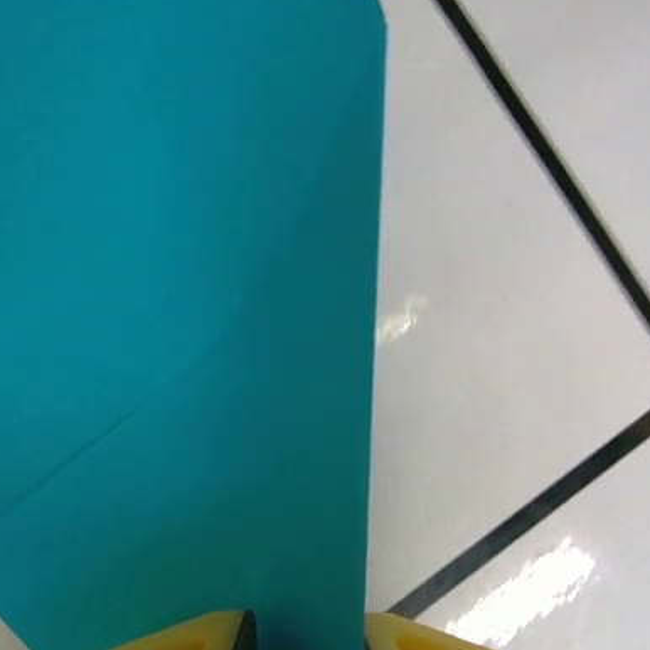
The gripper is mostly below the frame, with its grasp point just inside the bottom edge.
The fingertips would come level with the paper at pixel column 96, row 245 after a forward move of 37 mm.
For the TCP to aim directly at the paper at pixel column 96, row 245, the required in-plane correction is 33 mm left and 47 mm up.
